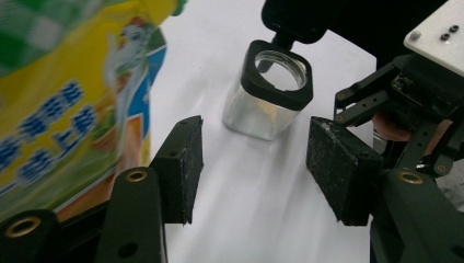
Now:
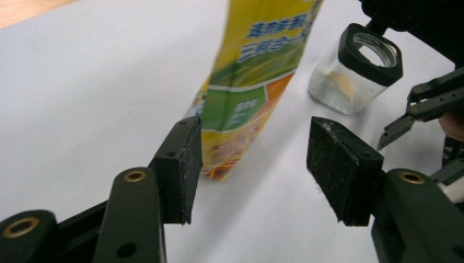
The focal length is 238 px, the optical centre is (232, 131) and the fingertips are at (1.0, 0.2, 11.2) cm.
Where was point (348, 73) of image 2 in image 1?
[257, 100]
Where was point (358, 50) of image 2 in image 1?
[261, 75]
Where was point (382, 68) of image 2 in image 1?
[289, 92]
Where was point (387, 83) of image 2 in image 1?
[299, 108]
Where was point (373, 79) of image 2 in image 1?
[283, 105]
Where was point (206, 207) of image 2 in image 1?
out of view
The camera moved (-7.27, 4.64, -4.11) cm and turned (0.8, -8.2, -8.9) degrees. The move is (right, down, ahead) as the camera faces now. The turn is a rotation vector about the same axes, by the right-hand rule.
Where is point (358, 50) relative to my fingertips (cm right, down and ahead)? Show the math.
Match in image 1: (261, 75)
Lens distortion: small
Corrected for the turn = (261, 75) rotated by (-0.8, 8.2, 8.9) degrees = (305, 85)
Shift in x = 305 − 358 = -53 px
Pixels from centre = 305 − 232 = 73 px
Depth = (focal length × move right − pixels from centre × move ahead) ÷ shift = (238 × (-7.27) − 73 × (-4.11)) ÷ (-53) = (-1730.26 − (-300.03)) ÷ (-53) = -1430.23 ÷ (-53) = 27.0 cm
Right of the camera ≈ 14.5 cm
Down from the camera ≈ -9.2 cm
From the fingertips = (right, down, depth) − fingertips = (14.5, -9.2, 27.0) − (1.0, 0.2, 11.2) = (13.5, -9.4, 15.8) cm
Would the fingertips close on that exact spot? no
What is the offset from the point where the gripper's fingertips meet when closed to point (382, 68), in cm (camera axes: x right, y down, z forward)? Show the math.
Match in image 1: (289, 92)
Lens distortion: small
Corrected for the turn = (289, 92) rotated by (-0.8, 8.2, 8.9) degrees = (332, 106)
Shift in x = 332 − 382 = -50 px
Pixels from centre = 332 − 232 = 100 px
Depth = (focal length × move right − pixels from centre × move ahead) ÷ shift = (238 × (-7.27) − 100 × (-4.11)) ÷ (-50) = (-1730.26 − (-411)) ÷ (-50) = -1319.26 ÷ (-50) = 26.4 cm
Right of the camera ≈ 16.8 cm
Down from the camera ≈ -7.1 cm
From the fingertips = (right, down, depth) − fingertips = (16.8, -7.1, 26.4) − (1.0, 0.2, 11.2) = (15.8, -7.3, 15.2) cm
Would the fingertips close on that exact spot? no
